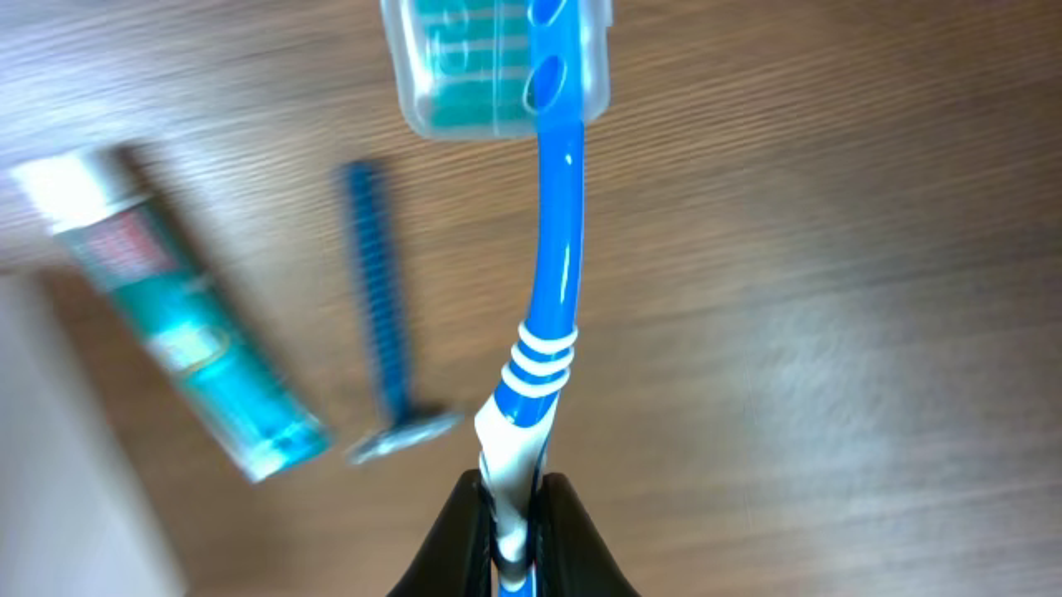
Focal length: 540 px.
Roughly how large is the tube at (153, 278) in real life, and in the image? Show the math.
Real size ~ 14.3 cm
Opposite edges: (56, 157), (299, 461)
Apparent size = sqrt((299 - 56)**2 + (461 - 157)**2) = 389 px
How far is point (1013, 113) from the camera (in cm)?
18.1
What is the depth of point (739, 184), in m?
0.192
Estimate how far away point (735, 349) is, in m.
0.218
